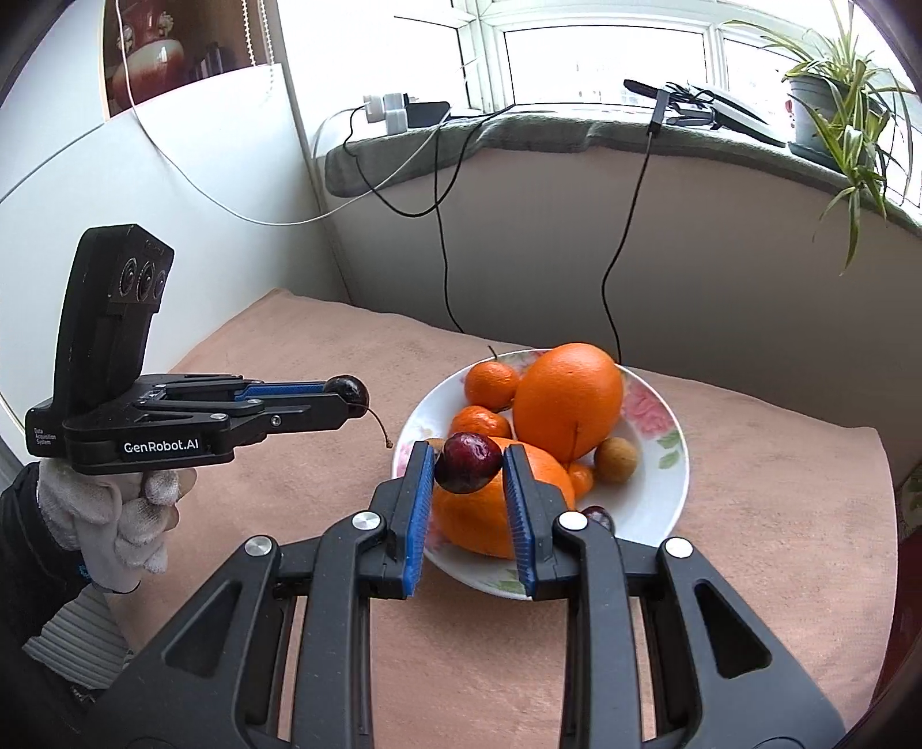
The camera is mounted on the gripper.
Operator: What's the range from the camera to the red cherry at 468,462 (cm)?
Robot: Roughly 11.5 cm.
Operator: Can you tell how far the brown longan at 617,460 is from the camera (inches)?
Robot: Roughly 7.4 in.
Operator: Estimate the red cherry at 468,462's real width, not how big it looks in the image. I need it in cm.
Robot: Roughly 2.1 cm.
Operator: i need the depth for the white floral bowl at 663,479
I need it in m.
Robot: Roughly 0.176 m.
